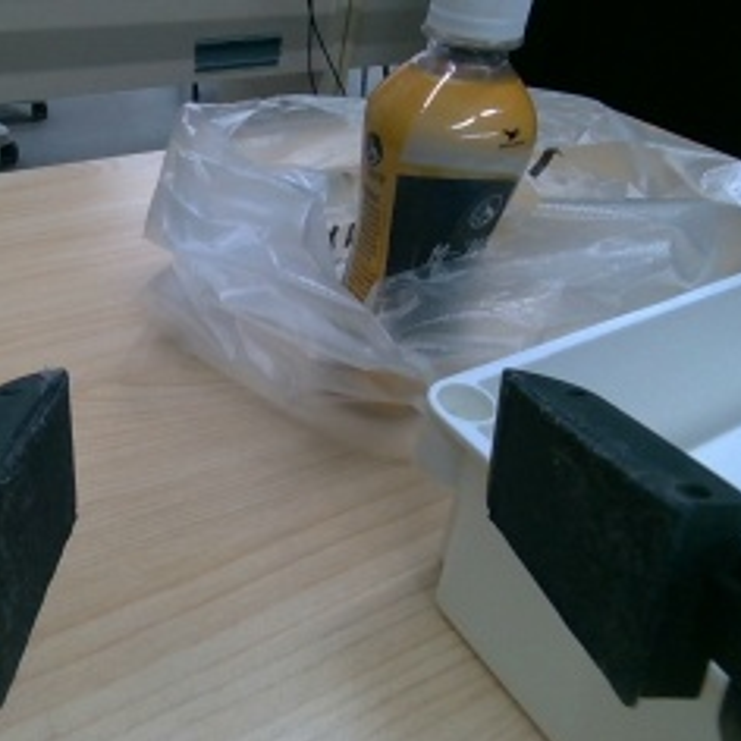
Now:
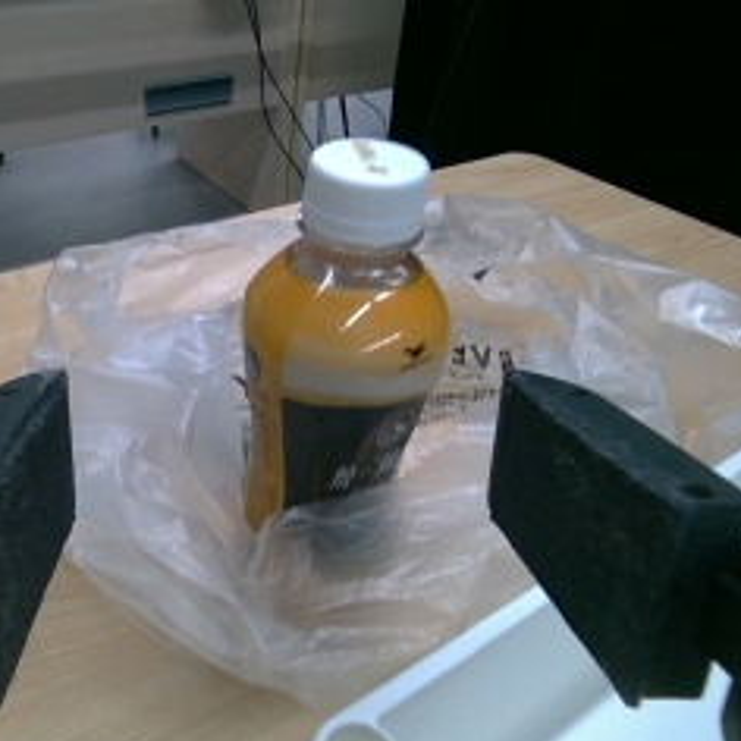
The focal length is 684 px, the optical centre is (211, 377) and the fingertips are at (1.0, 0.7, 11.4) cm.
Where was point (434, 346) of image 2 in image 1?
[526, 136]
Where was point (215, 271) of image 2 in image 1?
[303, 146]
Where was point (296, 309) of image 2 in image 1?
[420, 98]
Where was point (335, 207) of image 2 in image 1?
[461, 6]
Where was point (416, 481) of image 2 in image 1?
[501, 251]
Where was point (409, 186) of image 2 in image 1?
out of view
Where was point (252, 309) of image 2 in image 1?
[381, 106]
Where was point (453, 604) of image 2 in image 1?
[532, 323]
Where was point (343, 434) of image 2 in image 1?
[445, 209]
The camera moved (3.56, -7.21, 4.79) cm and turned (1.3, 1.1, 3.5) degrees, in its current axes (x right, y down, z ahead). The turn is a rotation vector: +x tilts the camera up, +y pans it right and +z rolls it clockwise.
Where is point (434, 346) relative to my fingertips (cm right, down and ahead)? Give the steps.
In image 1: (526, 136)
Lens distortion: small
With the camera's turn undone = (526, 136) rotated by (-1.3, -1.1, -3.5) degrees = (493, 137)
Shift in y = 137 - 346 = -209 px
Pixels from centre = 137 - 377 = -240 px
Depth = (focal length * move down - pixels from centre * move ahead) / shift = (684 * (-7.21) - (-240) * 4.79) / (-209) = (-4931.64 - (-1149.6)) / (-209) = -3782.04 / (-209) = 18.1 cm
Right of the camera = (x - centre x) * depth / focal length = (434 - 211) * 18.1 / 684 = 5.9 cm
Down from the camera = (y - centre y) * depth / focal length = (346 - 377) * 18.1 / 684 = -0.8 cm
Offset = (right, down, depth) - fingertips = (5.9, -0.8, 18.1) - (1.0, 0.7, 11.4) = (4.9, -1.5, 6.7) cm
Between the fingers? no
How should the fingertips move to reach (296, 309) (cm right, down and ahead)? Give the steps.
In image 1: (420, 98)
Lens distortion: small
With the camera's turn undone = (420, 98) rotated by (-1.3, -1.1, -3.5) degrees = (387, 106)
Shift in y = 106 - 309 = -203 px
Pixels from centre = 106 - 377 = -271 px
Depth = (focal length * move down - pixels from centre * move ahead) / shift = (684 * (-7.21) - (-271) * 4.79) / (-203) = (-4931.64 - (-1298.09)) / (-203) = -3633.55 / (-203) = 17.9 cm
Right of the camera = (x - centre x) * depth / focal length = (296 - 211) * 17.9 / 684 = 2.2 cm
Down from the camera = (y - centre y) * depth / focal length = (309 - 377) * 17.9 / 684 = -1.8 cm
Offset = (right, down, depth) - fingertips = (2.2, -1.8, 17.9) - (1.0, 0.7, 11.4) = (1.2, -2.5, 6.5) cm
Between the fingers? no
